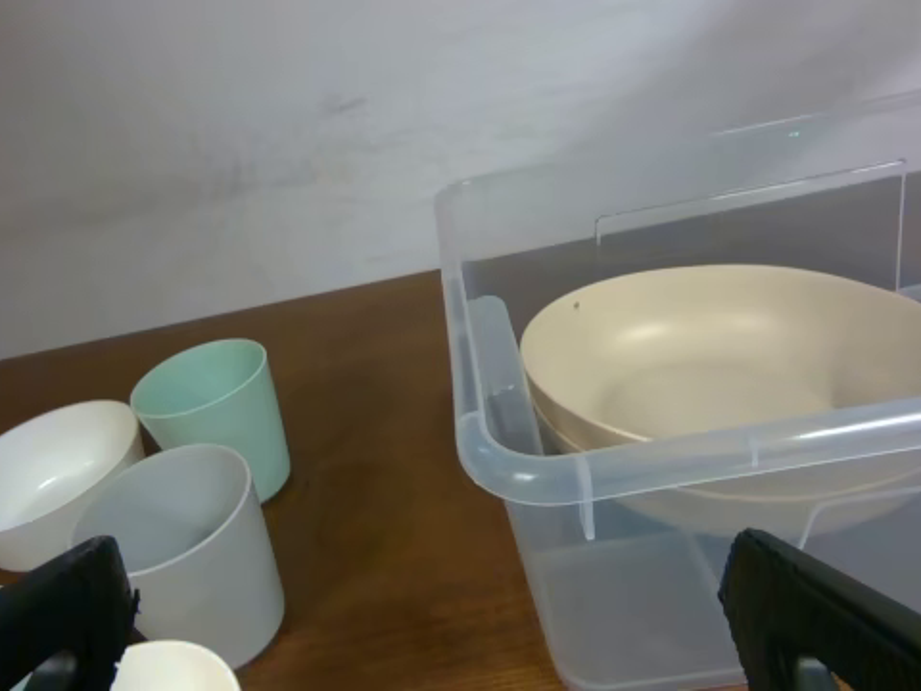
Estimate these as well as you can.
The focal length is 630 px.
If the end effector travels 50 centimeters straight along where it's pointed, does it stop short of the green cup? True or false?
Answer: false
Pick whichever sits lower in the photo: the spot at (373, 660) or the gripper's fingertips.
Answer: the spot at (373, 660)
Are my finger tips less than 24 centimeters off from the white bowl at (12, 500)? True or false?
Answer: false
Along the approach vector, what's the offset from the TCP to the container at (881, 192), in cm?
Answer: around 32.2 centimeters
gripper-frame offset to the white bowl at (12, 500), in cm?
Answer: left by 27.2 centimeters, down by 19.1 centimeters and forward by 24.2 centimeters
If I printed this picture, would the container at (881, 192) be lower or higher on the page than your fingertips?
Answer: higher
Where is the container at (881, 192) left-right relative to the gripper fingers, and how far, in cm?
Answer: right by 28.2 centimeters
